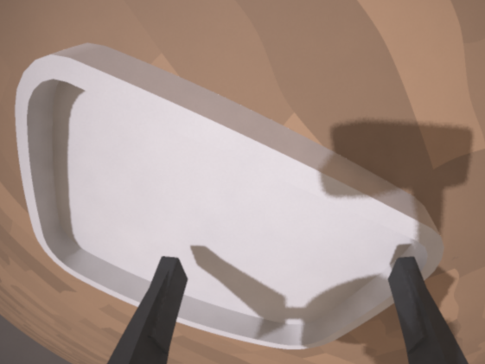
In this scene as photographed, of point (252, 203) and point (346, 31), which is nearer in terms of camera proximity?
point (346, 31)

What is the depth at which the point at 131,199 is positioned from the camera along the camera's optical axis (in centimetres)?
11.1

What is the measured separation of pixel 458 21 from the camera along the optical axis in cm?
5.4

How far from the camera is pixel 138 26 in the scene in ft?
0.238

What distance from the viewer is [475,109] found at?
68 millimetres

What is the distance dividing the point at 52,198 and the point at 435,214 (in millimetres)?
186

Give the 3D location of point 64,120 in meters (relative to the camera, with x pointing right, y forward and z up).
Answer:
(-0.074, 0.093, 0.025)

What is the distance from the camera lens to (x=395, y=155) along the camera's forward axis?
0.279 feet

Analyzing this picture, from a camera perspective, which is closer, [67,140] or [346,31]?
[346,31]

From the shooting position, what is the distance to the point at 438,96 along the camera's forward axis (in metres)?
0.070

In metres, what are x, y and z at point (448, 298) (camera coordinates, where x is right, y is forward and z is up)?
(0.144, 0.138, -0.086)

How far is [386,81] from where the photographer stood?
7.1 centimetres

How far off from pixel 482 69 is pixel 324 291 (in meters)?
0.130

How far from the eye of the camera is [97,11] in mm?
70

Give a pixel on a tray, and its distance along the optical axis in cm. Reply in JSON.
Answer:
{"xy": [207, 202], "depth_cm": 10.6}

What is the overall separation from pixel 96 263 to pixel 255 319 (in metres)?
0.103
